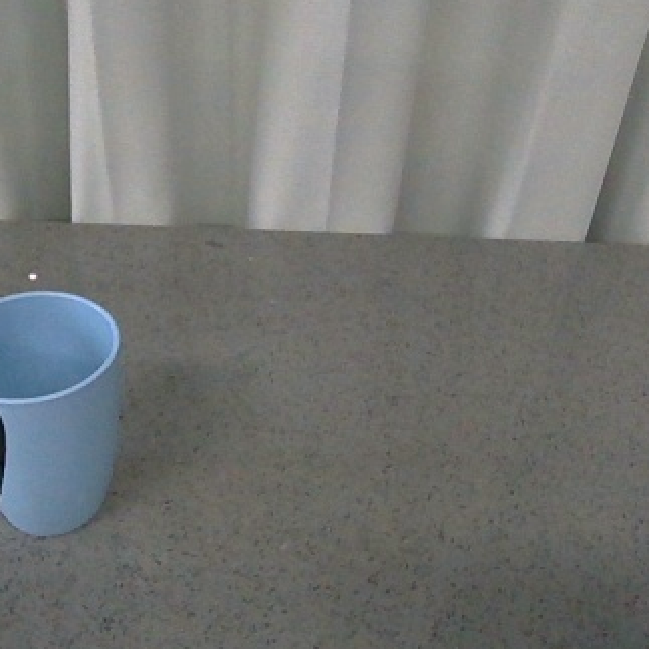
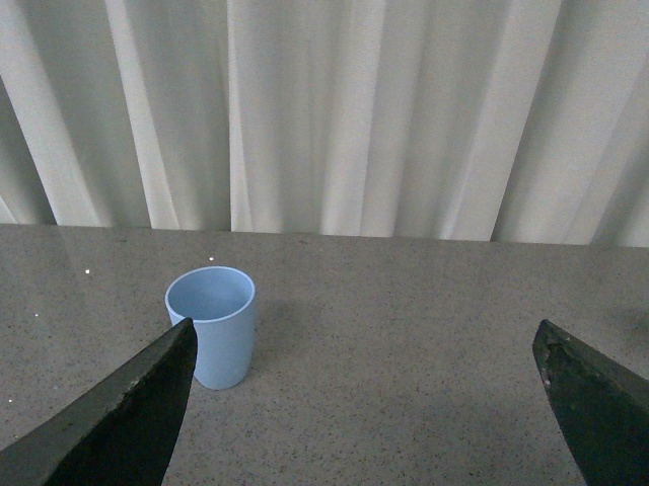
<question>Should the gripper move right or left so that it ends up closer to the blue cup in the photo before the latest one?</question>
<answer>left</answer>
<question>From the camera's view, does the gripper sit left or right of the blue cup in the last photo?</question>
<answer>right</answer>
